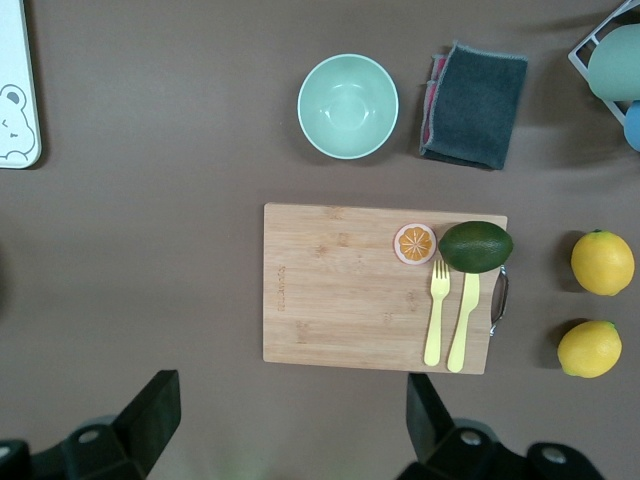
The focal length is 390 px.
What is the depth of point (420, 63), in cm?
49.3
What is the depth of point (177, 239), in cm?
55.9
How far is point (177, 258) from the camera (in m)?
0.56
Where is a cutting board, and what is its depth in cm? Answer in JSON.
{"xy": [345, 305], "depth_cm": 55.4}
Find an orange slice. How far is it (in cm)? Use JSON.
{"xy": [414, 242], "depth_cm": 52.5}
